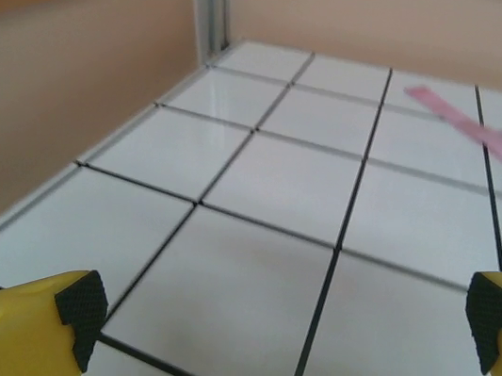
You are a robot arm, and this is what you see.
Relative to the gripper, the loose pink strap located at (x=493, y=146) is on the right.
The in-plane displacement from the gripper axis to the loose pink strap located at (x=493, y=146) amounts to 19.3 centimetres to the right and 7.2 centimetres down.
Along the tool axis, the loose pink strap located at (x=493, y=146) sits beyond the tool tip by 23.8 centimetres.
